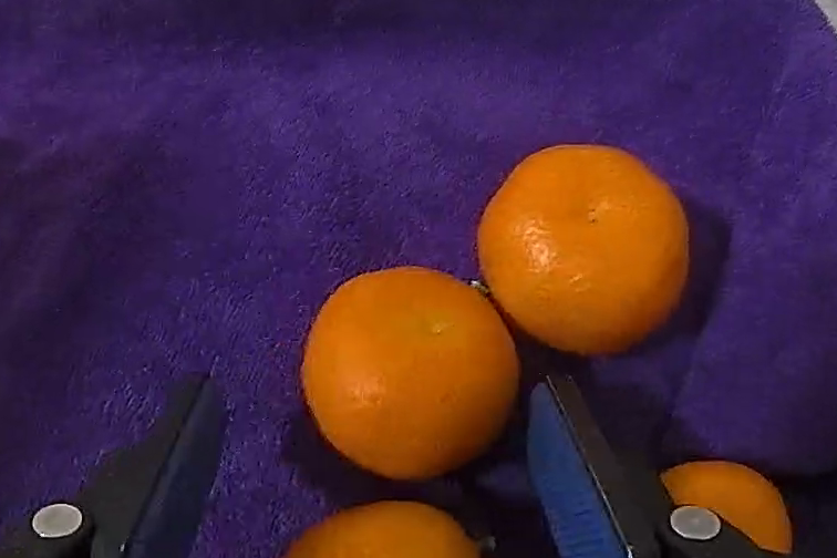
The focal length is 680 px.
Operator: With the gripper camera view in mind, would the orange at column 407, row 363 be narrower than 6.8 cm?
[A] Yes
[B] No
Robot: A
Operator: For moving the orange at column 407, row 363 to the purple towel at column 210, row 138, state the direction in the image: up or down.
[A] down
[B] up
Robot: B
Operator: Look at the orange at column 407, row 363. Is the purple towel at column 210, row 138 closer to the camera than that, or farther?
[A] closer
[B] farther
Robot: B
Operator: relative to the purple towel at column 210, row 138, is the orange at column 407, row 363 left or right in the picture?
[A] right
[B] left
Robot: A
